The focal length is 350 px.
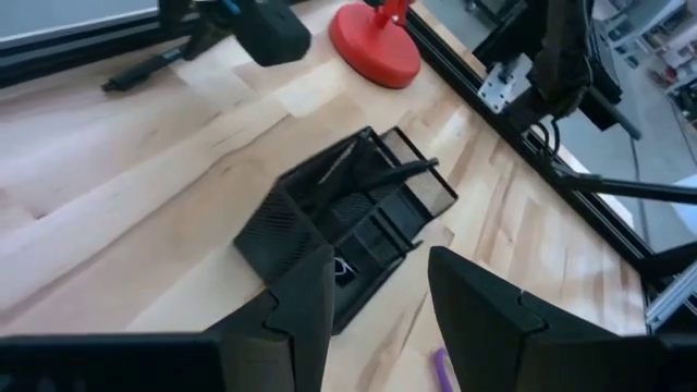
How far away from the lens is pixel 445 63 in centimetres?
61.7

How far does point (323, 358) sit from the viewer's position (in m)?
0.085

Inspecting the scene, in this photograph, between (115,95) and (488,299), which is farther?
(115,95)

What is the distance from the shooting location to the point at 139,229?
0.255m

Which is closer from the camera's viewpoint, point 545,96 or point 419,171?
point 419,171

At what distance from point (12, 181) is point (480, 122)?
61.3 centimetres

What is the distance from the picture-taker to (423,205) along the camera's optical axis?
40.1cm

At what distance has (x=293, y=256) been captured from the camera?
0.251 meters

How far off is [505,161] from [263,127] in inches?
16.86

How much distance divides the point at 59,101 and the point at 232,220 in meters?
0.158

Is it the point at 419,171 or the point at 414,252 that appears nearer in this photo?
the point at 419,171

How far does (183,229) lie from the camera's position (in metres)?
0.271

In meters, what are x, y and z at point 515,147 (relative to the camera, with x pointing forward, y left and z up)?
(0.635, -0.296, 0.095)

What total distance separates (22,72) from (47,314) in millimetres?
183

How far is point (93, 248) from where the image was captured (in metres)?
0.235

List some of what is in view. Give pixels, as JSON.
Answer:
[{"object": "organizer", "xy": [343, 223]}]

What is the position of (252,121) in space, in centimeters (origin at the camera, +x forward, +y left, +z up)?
(35.4, 10.0, 7.9)

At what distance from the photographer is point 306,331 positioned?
67 millimetres
